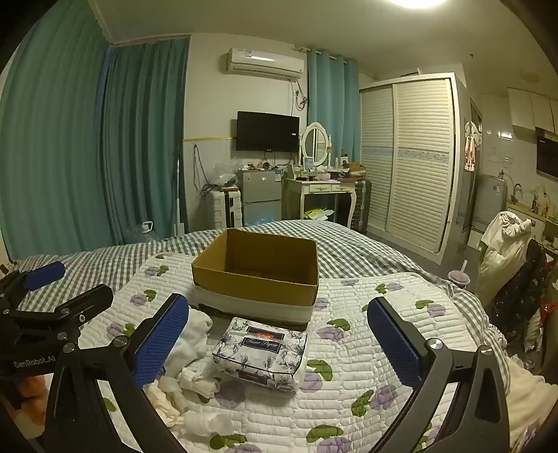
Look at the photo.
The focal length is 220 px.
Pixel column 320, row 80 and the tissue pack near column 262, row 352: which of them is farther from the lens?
I'd go with pixel column 320, row 80.
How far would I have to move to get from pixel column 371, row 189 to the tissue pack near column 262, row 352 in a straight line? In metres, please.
Somewhere around 2.73 m.
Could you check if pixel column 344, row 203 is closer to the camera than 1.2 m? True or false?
false
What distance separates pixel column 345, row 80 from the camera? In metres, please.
Approximately 2.26 m.
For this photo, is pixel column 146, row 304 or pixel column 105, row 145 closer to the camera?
Going with pixel column 146, row 304.
